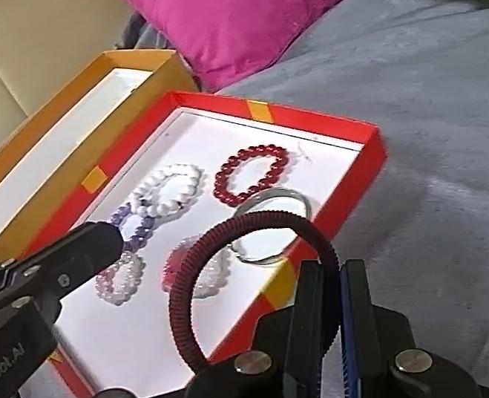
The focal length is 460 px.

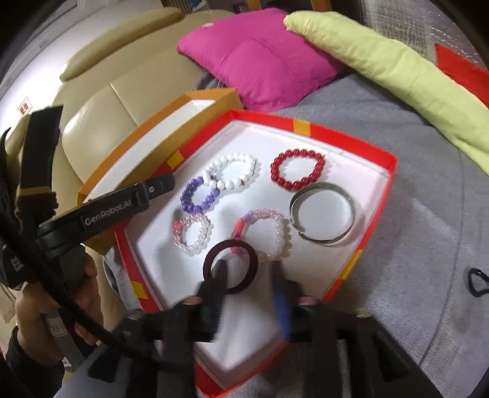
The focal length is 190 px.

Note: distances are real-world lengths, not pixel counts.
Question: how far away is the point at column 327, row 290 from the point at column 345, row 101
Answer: 32.3 centimeters.

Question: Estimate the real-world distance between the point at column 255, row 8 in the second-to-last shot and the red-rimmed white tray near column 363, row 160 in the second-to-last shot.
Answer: 27.6 centimeters.

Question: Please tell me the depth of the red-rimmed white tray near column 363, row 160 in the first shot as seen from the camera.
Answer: 29.3 centimeters.

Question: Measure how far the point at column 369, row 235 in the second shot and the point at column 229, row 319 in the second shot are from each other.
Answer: 12.6 centimeters.

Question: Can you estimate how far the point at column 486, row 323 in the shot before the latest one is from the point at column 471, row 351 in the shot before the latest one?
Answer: 1.8 centimeters.

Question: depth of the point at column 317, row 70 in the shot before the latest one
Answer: 43.3 centimeters.

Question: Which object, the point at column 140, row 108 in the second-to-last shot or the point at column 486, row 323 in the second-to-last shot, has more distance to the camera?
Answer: The point at column 140, row 108 in the second-to-last shot.

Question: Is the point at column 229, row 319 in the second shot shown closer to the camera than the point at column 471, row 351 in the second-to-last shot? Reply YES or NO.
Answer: YES.

